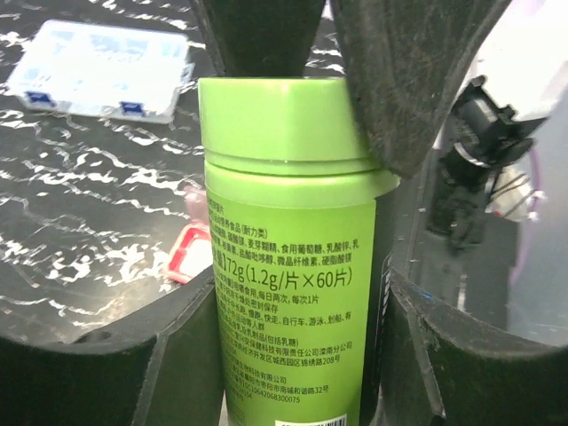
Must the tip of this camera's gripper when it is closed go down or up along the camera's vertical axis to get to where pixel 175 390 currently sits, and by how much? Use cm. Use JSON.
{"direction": "down", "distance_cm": 1.7}

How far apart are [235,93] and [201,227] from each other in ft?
1.247

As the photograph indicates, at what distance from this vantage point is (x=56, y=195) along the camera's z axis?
1.555 ft

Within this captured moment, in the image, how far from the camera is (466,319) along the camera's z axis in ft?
0.274

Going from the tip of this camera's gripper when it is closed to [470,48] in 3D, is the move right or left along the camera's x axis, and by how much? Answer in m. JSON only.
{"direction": "right", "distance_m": 0.029}

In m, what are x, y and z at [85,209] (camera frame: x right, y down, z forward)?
(-0.233, -0.003, 0.465)

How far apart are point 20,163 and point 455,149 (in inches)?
21.11

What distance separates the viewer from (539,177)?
0.505 meters

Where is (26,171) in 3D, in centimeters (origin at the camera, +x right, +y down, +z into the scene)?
(-31.6, -5.1, 48.9)

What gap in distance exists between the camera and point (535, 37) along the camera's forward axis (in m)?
0.326

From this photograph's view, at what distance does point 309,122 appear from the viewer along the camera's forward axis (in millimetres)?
75

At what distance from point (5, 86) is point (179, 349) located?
63.3cm

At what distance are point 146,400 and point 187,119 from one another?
510 millimetres

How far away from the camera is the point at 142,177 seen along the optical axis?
490 mm

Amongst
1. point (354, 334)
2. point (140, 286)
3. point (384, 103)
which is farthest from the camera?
point (140, 286)

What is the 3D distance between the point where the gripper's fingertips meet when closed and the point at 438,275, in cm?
34.2

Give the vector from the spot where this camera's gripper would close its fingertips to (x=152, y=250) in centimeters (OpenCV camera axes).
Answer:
(-15.5, 2.4, 29.4)

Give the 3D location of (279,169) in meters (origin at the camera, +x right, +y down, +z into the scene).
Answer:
(-0.001, -0.009, 0.079)

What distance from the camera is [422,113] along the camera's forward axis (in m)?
0.073

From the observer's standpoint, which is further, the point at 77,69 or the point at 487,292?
the point at 77,69

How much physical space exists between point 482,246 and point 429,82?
1.454ft

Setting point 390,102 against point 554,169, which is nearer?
point 390,102

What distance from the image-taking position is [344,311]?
3.56 inches

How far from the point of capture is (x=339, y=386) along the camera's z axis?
97 millimetres

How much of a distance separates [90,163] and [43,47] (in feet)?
0.609

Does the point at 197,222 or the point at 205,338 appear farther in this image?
the point at 197,222

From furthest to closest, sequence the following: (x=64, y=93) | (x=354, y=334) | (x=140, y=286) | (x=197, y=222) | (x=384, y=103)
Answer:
(x=64, y=93)
(x=197, y=222)
(x=140, y=286)
(x=354, y=334)
(x=384, y=103)
